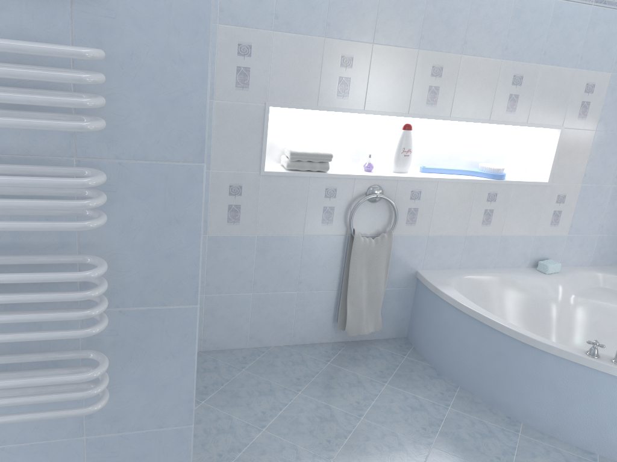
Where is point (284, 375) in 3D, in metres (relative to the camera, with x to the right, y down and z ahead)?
(-0.12, 0.75, 2.76)

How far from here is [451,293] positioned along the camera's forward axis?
286 cm

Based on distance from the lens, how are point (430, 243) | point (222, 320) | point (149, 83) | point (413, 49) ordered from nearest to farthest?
point (149, 83)
point (413, 49)
point (222, 320)
point (430, 243)

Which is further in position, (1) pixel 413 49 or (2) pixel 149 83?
(1) pixel 413 49

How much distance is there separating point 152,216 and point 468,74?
7.27 feet

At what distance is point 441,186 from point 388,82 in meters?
0.67

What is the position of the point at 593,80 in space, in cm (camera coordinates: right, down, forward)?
(164, -87, 308)

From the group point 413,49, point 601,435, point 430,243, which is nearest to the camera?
point 601,435

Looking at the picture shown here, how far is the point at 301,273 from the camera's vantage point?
2.92 meters

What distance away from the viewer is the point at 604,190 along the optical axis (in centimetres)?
338

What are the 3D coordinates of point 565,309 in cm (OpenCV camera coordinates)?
(155, 47, 322)

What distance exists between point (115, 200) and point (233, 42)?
5.08 feet

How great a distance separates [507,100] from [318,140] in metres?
1.07

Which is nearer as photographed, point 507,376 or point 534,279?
point 507,376

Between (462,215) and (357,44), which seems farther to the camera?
(462,215)

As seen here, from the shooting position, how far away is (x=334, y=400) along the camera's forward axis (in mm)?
2603

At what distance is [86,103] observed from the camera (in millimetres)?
904

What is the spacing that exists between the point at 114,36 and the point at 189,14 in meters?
0.15

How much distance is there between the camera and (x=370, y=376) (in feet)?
9.29

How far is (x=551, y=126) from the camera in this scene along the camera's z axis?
3.09 metres

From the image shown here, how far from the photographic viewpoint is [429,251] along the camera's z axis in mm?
3129

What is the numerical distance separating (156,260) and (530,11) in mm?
2546

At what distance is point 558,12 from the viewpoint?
287cm
